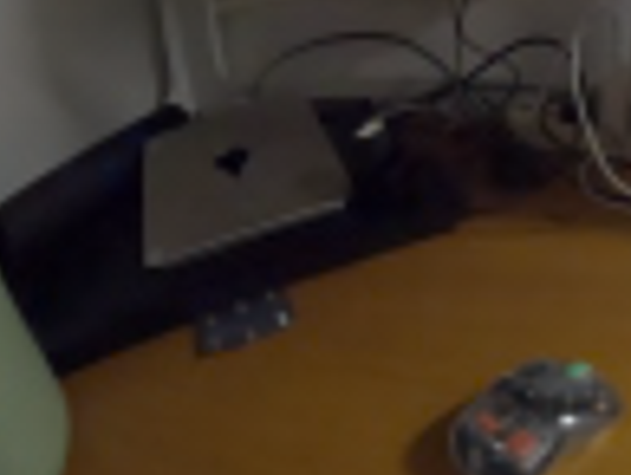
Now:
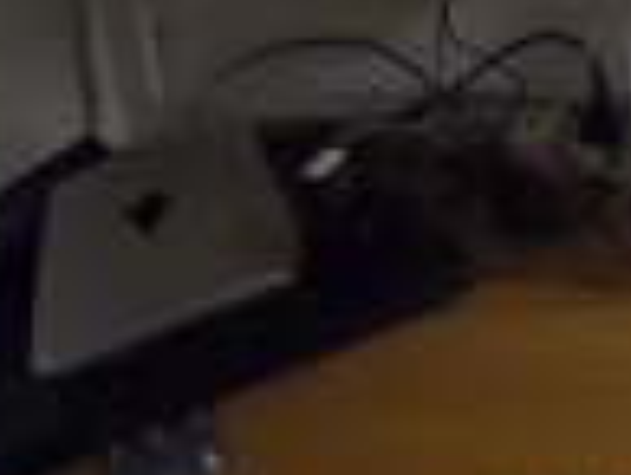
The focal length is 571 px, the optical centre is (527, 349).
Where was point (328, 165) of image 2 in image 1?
[372, 131]
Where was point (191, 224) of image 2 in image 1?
[269, 170]
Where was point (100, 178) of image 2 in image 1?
[189, 137]
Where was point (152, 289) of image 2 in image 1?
[243, 211]
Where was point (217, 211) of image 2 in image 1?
[288, 162]
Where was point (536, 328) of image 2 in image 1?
[510, 247]
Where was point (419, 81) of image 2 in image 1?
[440, 70]
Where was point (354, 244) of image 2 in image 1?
[387, 185]
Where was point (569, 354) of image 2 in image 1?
[530, 263]
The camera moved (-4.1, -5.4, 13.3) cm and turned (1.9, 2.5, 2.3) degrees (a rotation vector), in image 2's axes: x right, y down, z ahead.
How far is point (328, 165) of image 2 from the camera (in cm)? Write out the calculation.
Same point in image 1: (372, 131)
Lens distortion: too large to triangulate
Depth ~ 27.5 cm
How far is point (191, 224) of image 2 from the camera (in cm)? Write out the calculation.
Same point in image 1: (269, 170)
Lens distortion: too large to triangulate
Depth ~ 30.4 cm
